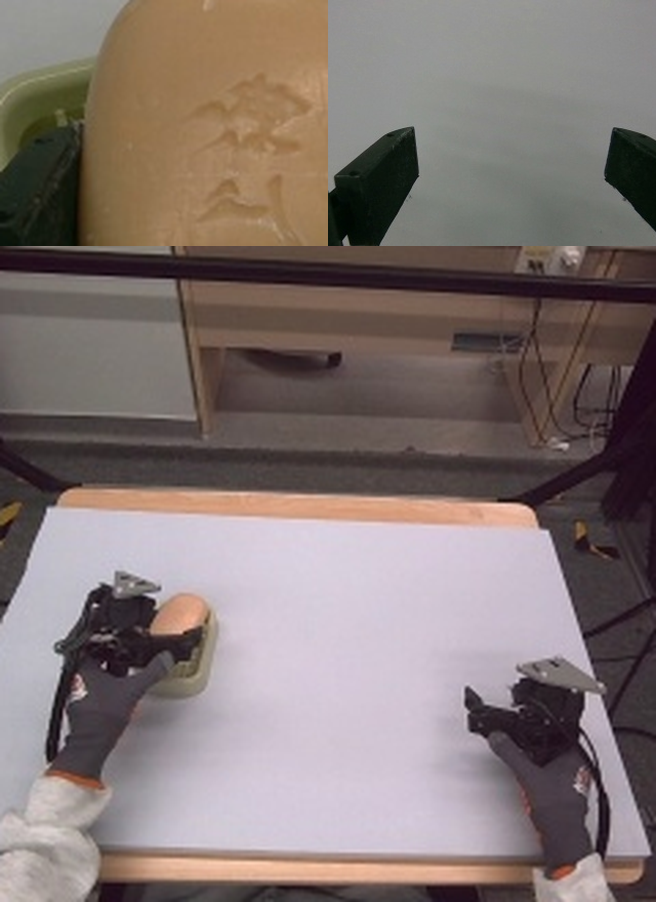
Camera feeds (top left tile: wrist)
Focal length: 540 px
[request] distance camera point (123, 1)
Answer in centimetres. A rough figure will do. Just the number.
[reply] 22
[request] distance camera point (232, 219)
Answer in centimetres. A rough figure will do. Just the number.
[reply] 7
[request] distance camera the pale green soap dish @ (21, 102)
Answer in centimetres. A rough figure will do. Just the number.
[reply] 16
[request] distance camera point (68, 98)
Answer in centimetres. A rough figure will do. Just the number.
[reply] 17
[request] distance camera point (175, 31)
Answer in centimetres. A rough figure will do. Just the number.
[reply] 9
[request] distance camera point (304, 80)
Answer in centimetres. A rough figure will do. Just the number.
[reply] 8
